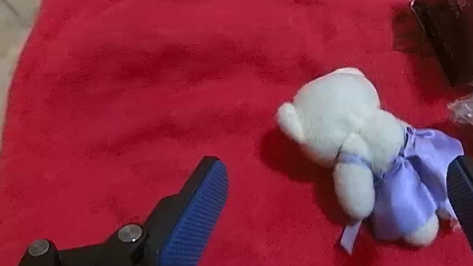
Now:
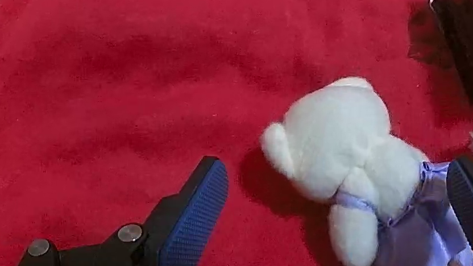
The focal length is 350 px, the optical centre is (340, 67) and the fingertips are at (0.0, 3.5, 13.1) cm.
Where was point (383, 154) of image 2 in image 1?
[374, 122]
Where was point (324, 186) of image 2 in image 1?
[328, 148]
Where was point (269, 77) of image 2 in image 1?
[280, 71]
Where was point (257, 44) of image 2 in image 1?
[268, 46]
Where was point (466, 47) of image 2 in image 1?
[443, 38]
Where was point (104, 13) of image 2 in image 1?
[137, 29]
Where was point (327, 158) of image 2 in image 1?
[329, 127]
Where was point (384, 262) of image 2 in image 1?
[381, 210]
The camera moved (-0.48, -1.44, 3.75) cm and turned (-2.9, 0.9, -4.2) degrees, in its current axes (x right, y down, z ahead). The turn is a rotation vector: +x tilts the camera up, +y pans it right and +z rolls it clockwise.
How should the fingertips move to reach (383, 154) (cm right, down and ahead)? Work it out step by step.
In image 1: (374, 122)
Lens distortion: small
With the camera's turn undone = (374, 122) rotated by (2.9, -0.9, 4.2) degrees = (365, 106)
Parallax in y = 106 − 154 = -48 px
Pixels from centre = 106 − 67 = 39 px
Depth = (focal length × move down − pixels from centre × move ahead) ÷ parallax = (350 × (-1.44) − 39 × 3.75) ÷ (-48) = (-504 − 146.25) ÷ (-48) = -650.25 ÷ (-48) = 13.5 cm
Right of the camera ≈ 1.7 cm
Down from the camera ≈ 3.5 cm
Offset = (right, down, depth) − fingertips = (1.7, 3.5, 13.5) − (0.0, 3.5, 13.1) = (1.7, 0.0, 0.4) cm
Would closing now pinch that exact spot? yes
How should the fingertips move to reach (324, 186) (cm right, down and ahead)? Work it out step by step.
In image 1: (328, 148)
Lens distortion: small
With the camera's turn undone = (328, 148) rotated by (2.9, -0.9, 4.2) degrees = (317, 128)
Parallax in y = 128 − 186 = -58 px
Pixels from centre = 128 − 67 = 61 px
Depth = (focal length × move down − pixels from centre × move ahead) ÷ parallax = (350 × (-1.44) − 61 × 3.75) ÷ (-58) = (-504 − 228.75) ÷ (-58) = -732.75 ÷ (-58) = 12.6 cm
Right of the camera ≈ -0.6 cm
Down from the camera ≈ 4.5 cm
Offset = (right, down, depth) − fingertips = (-0.6, 4.5, 12.6) − (0.0, 3.5, 13.1) = (-0.6, 1.0, -0.5) cm
Would closing now pinch that exact spot? yes
